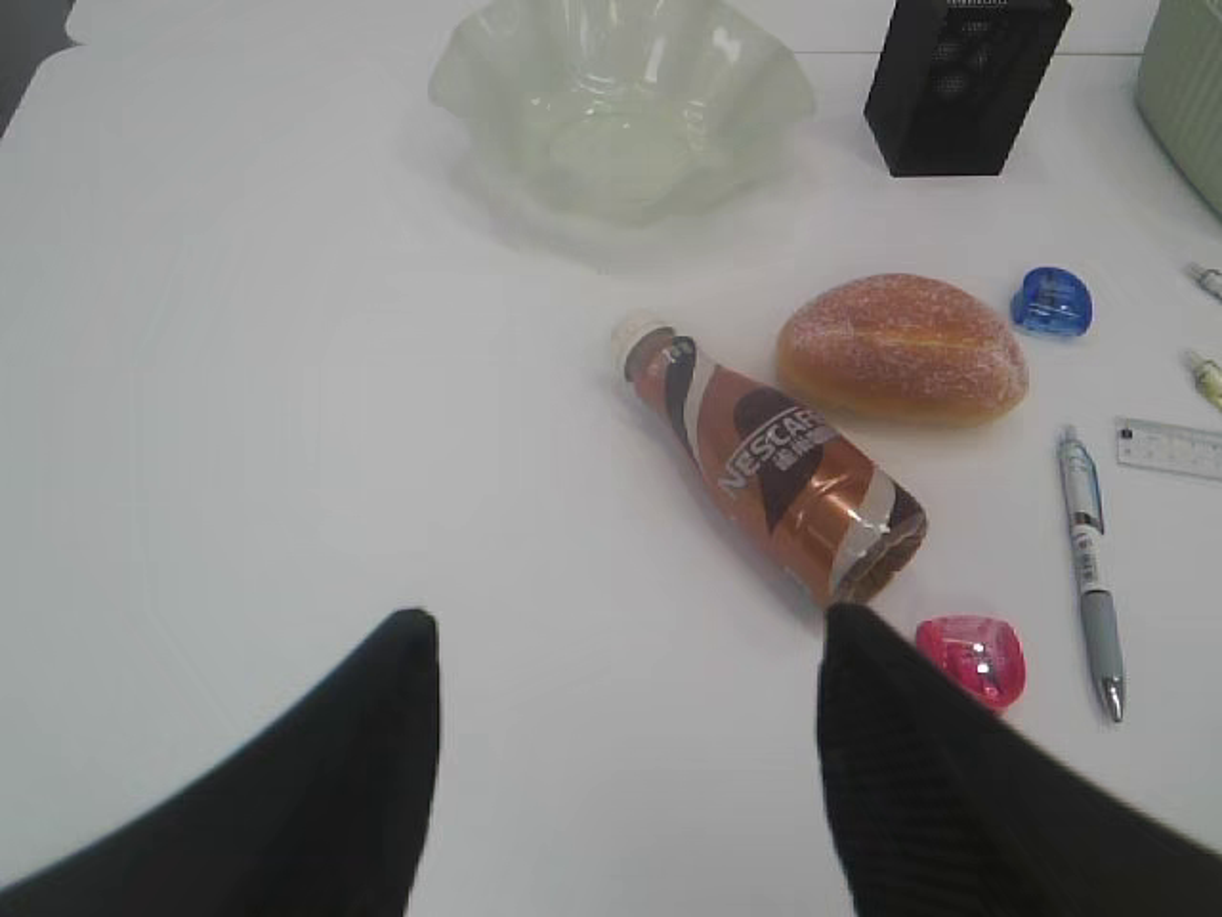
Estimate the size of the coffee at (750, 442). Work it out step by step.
Actual span ≈ 16.4 cm
Edge pixels: (625, 326), (893, 576)
Span in pixels = √((893 - 625)² + (576 - 326)²) = 367 px
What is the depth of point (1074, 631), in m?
0.398
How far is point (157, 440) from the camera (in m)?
0.435
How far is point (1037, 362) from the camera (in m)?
0.497
